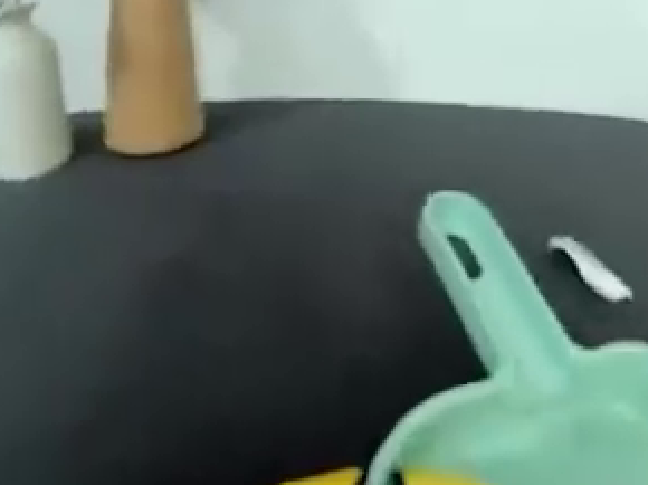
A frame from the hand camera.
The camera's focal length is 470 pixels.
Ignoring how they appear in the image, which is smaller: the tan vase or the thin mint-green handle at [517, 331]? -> The thin mint-green handle.
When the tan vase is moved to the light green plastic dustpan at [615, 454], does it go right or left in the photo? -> Right.
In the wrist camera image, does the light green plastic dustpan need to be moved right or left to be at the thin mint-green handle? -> Left.
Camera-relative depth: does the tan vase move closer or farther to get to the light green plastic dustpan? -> Closer.
